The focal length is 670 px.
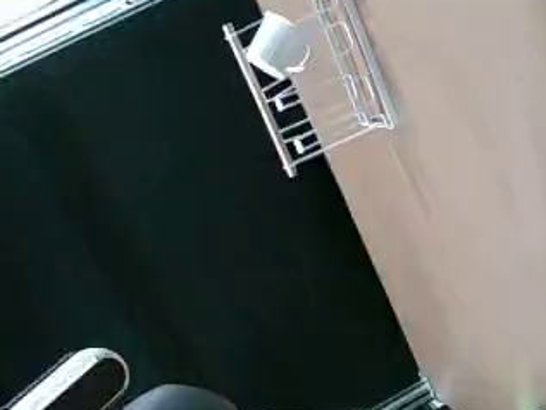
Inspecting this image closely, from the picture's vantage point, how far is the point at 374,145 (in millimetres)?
1205

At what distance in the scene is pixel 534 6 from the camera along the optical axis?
62.2 centimetres

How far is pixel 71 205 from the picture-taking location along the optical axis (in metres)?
1.502

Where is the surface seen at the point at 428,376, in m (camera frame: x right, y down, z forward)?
(0.386, 0.427, 1.619)

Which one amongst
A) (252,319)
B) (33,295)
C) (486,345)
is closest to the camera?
(486,345)

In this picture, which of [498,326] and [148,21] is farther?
[148,21]

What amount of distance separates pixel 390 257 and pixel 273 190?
0.328 metres

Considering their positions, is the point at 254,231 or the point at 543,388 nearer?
the point at 543,388

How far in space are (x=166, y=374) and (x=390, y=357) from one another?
0.565m

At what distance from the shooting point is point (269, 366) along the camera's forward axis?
1.617 meters

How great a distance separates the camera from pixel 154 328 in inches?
61.26

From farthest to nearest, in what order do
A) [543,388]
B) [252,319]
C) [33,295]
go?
[252,319] → [33,295] → [543,388]

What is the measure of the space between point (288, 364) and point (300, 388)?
2.84 inches

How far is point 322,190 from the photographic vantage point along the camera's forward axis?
1.606 m

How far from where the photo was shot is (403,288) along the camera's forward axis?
1451 millimetres

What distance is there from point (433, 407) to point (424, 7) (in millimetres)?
1118

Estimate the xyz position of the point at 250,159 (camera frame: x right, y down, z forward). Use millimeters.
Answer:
(-52, -102, 1574)

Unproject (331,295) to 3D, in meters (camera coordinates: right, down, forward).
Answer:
(0.144, 0.225, 1.629)

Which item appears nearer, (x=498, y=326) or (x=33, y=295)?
(x=498, y=326)

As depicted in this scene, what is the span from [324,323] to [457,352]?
408mm

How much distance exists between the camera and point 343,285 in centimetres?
163.2

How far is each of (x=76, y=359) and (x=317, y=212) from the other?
1351 mm

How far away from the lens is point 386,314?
1658 mm
